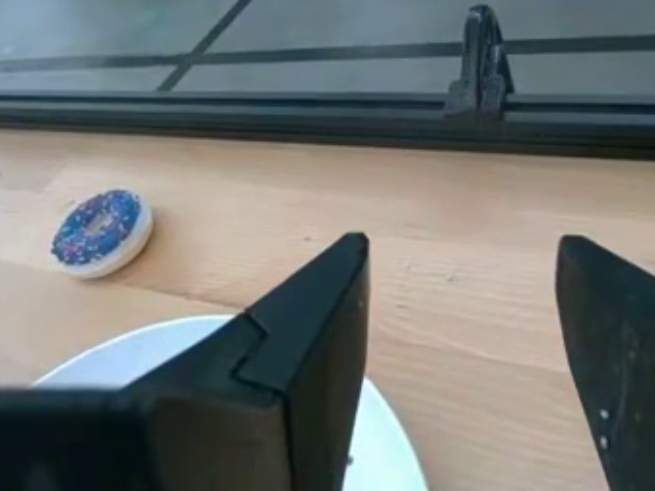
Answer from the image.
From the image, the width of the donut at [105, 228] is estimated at 4.7 cm.
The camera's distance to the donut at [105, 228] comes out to 30.7 cm.
